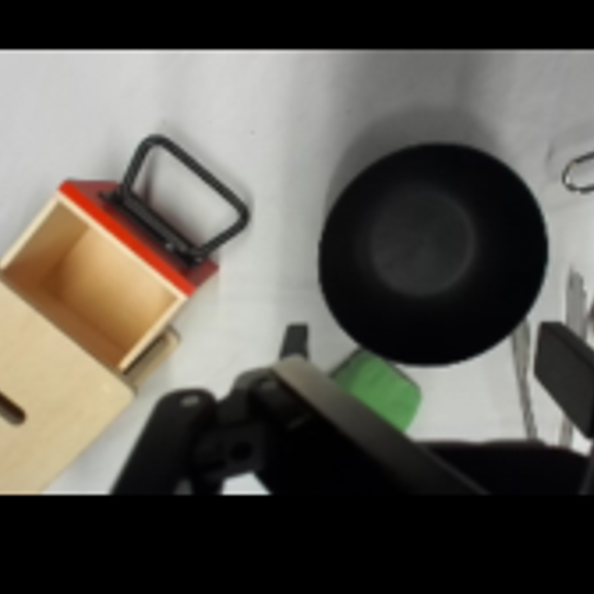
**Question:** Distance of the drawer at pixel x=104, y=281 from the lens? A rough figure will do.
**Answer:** 16 inches.

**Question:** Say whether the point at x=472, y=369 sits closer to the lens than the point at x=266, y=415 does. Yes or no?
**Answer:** No.

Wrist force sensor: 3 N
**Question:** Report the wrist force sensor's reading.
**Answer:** 3 N

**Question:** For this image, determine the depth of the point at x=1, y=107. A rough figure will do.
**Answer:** 15 inches.

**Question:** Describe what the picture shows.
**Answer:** A gripper is above a white surface with a black bowl, a green object, some metal utensils and a wooden box with an open, red-fronted drawer.

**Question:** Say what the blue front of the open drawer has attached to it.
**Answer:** The front is red, not blue; it has a black handle.

